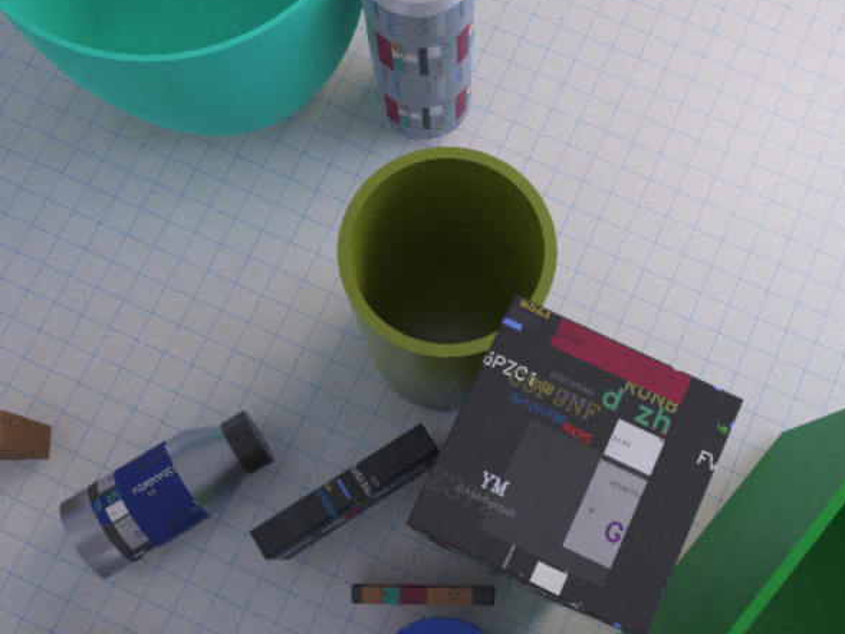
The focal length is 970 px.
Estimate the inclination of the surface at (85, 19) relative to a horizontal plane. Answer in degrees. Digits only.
69
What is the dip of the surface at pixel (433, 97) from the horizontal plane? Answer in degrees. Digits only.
90
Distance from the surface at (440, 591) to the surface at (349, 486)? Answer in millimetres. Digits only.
75
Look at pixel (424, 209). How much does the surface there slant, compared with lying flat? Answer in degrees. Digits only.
90
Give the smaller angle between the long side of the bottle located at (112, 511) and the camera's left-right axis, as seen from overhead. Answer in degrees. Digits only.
31
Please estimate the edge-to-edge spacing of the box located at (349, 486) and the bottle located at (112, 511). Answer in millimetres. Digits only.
23
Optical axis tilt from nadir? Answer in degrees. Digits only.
14
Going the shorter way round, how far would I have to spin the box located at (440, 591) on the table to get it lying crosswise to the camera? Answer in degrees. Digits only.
1
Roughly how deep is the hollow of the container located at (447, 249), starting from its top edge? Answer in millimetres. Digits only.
139
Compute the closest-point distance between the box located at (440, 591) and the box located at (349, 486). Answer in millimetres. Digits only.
28
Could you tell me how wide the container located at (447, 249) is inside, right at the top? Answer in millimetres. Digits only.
76
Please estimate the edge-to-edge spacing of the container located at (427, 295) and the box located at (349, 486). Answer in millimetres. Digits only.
15
